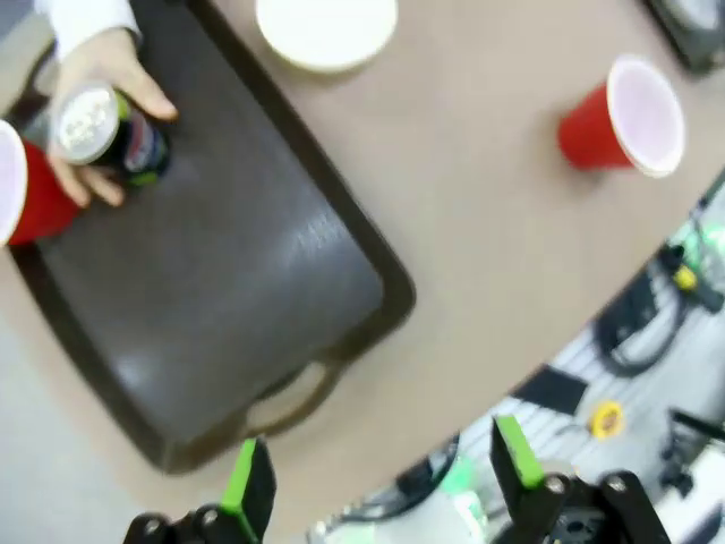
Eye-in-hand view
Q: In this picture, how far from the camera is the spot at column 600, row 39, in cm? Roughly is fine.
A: 37 cm
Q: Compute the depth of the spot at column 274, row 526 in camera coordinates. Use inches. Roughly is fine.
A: 14 in
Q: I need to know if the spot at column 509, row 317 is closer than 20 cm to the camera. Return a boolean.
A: false
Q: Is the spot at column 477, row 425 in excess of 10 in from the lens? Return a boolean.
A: true
